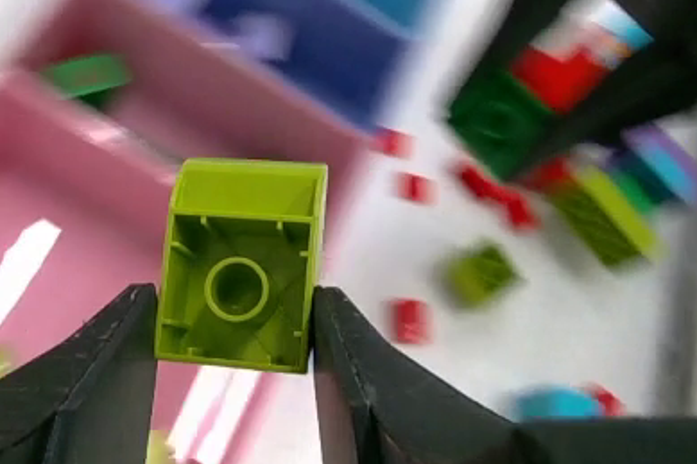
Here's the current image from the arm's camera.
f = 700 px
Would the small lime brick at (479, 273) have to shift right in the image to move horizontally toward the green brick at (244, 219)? no
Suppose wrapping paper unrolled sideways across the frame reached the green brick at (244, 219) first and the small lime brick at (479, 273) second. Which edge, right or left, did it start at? left
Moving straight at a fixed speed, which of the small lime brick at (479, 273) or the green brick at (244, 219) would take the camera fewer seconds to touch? the green brick
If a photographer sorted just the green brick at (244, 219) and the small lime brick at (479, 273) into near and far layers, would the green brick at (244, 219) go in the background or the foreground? the foreground
